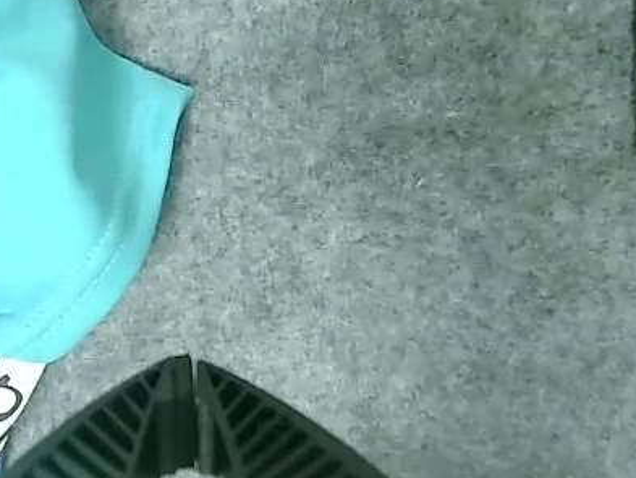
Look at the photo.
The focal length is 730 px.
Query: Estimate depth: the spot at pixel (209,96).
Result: 239 millimetres or so.
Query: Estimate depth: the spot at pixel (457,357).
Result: 250 millimetres or so.
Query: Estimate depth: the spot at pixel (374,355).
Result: 248 millimetres or so.
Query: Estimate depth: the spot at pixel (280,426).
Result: 109 millimetres or so.
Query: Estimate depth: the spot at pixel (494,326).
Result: 250 millimetres or so.
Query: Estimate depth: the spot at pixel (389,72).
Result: 243 millimetres or so.
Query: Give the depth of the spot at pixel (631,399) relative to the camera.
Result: It's roughly 255 millimetres from the lens.
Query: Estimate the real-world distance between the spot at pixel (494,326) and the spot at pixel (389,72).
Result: About 91 millimetres, straight-line.
